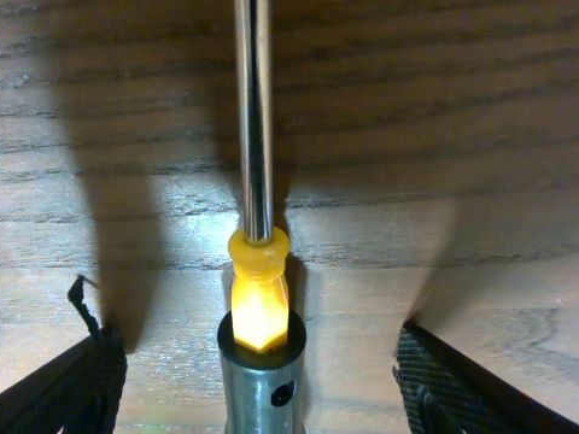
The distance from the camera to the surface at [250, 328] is 0.07m.
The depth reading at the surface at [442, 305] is 0.09m.
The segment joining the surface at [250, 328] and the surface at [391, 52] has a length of 0.05m.
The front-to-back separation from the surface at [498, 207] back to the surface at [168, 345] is 0.02m.
